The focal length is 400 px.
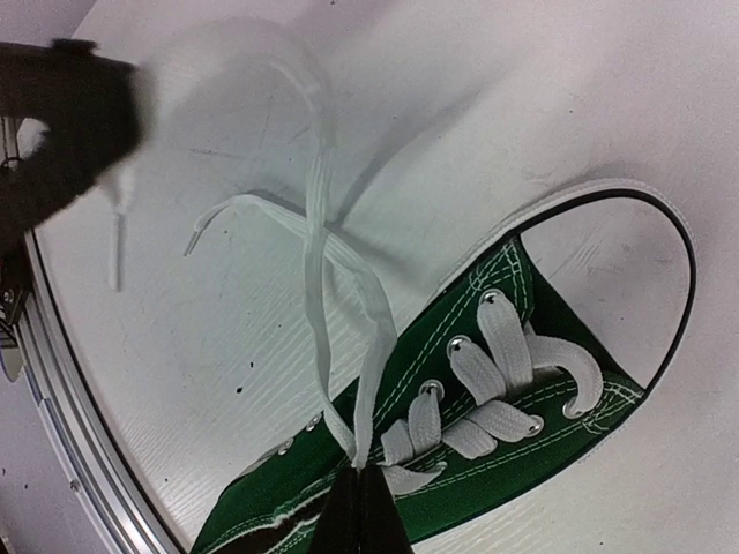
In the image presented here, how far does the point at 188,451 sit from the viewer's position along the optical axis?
220 mm

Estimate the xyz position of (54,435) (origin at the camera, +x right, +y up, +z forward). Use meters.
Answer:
(-0.276, -0.142, 0.265)

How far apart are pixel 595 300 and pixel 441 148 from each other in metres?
0.099

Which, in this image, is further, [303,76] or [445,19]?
[303,76]

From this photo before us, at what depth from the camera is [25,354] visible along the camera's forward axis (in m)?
0.297

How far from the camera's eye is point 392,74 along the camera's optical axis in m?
0.183

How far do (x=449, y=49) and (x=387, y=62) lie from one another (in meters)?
0.033

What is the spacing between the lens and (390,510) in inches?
2.80

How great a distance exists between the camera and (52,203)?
0.053 metres

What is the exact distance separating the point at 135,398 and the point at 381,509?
0.238m

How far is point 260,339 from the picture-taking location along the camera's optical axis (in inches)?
7.98

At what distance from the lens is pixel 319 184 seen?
19.4cm

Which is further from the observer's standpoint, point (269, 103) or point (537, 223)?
point (269, 103)

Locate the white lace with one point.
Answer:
(308, 254)

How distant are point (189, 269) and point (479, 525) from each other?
210 millimetres

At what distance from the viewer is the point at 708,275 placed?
0.127 meters

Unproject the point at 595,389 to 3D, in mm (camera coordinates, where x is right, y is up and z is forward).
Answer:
(73, -35, 107)

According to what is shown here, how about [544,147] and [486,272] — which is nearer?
[486,272]
